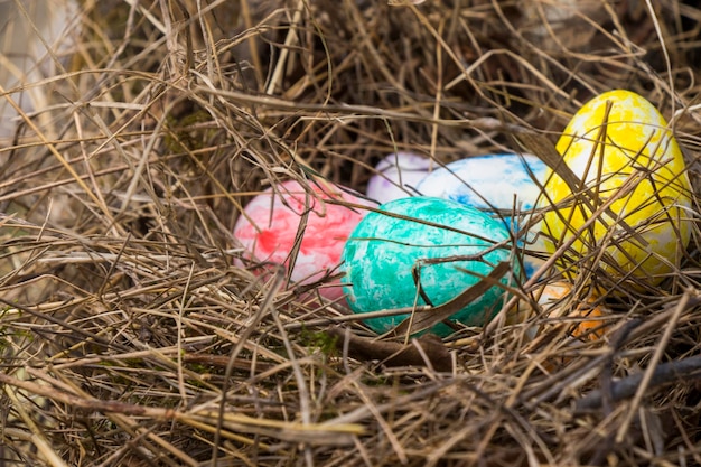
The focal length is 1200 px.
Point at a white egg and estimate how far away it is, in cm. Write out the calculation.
Position in the image: (398, 176)
Opposite edges: (367, 196), (427, 158)
Apparent span = √((427 − 367)² + (196 − 158)²) = 71 px
True span ≈ 2.5 cm
Distance from the camera = focal length × true span / apparent span = 1200 × 2.5 / 71 = 42.3 cm
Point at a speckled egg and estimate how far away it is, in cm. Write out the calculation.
Position in the image: (623, 185)
Opposite edges: (614, 91), (636, 286)
Apparent span = √((636 − 614)² + (286 − 91)²) = 196 px
True span ≈ 5.7 cm
Distance from the camera = focal length × true span / apparent span = 1200 × 5.7 / 196 = 34.9 cm
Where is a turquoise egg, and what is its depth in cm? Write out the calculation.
Position in the image: (416, 243)
Opposite edges: (344, 268), (510, 254)
Apparent span = √((510 − 344)² + (268 − 254)²) = 167 px
True span ≈ 4.8 cm
Distance from the camera = focal length × true span / apparent span = 1200 × 4.8 / 167 = 34.5 cm
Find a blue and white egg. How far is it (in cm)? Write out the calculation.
Position in the image: (495, 192)
Opposite edges: (446, 165), (545, 250)
Apparent span = √((545 − 446)² + (250 − 165)²) = 130 px
True span ≈ 4.2 cm
Distance from the camera = focal length × true span / apparent span = 1200 × 4.2 / 130 = 38.8 cm
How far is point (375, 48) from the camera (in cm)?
48.3
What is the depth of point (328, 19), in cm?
47.3
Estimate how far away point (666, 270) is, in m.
0.353
